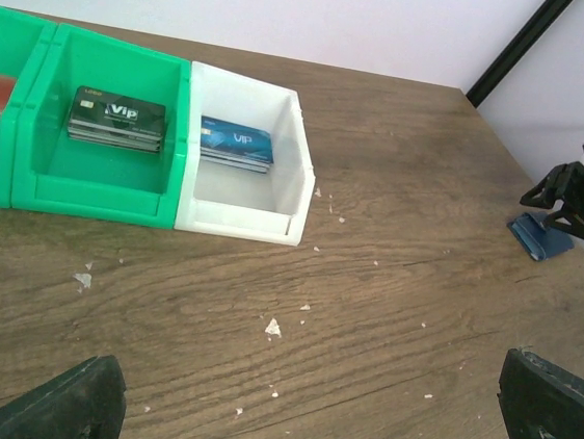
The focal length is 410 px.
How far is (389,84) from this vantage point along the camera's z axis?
2.512ft

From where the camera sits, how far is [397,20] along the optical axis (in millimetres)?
695

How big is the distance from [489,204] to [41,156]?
60.9 cm

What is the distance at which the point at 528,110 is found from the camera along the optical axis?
81.7cm

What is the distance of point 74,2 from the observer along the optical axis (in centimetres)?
52.1

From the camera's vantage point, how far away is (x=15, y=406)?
0.070 m

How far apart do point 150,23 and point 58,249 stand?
37.2 cm

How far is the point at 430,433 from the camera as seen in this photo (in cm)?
36.4

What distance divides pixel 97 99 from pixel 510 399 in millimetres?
455

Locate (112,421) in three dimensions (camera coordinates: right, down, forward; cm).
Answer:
(-4.0, 4.6, 9.1)

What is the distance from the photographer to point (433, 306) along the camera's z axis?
462 mm

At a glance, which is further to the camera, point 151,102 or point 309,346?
point 151,102

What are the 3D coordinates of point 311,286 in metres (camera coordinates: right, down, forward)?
(0.020, 0.068, 0.414)

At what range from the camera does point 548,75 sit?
781mm

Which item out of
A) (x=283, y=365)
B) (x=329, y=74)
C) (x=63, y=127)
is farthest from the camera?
(x=329, y=74)

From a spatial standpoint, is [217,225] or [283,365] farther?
[217,225]

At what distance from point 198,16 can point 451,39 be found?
476mm

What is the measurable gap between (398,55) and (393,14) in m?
0.092

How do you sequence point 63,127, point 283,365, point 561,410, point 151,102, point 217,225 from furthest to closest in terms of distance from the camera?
point 151,102 > point 63,127 > point 217,225 > point 283,365 > point 561,410

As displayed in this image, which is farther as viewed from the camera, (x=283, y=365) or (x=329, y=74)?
(x=329, y=74)

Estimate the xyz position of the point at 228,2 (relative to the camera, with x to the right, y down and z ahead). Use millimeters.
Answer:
(-89, -304, 580)

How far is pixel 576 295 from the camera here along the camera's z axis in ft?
1.918

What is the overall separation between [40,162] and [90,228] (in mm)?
66
